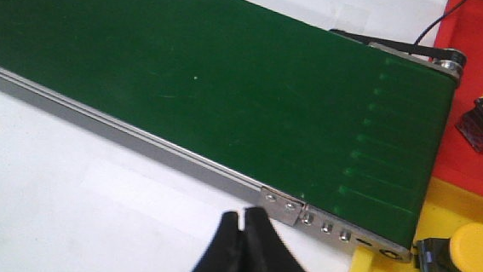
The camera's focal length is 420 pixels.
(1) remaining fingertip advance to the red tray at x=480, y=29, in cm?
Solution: about 35.0 centimetres
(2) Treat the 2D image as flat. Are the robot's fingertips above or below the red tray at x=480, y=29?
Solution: below
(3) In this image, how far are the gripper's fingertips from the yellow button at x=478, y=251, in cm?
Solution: about 22.6 centimetres
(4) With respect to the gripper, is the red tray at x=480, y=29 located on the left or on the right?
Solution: right
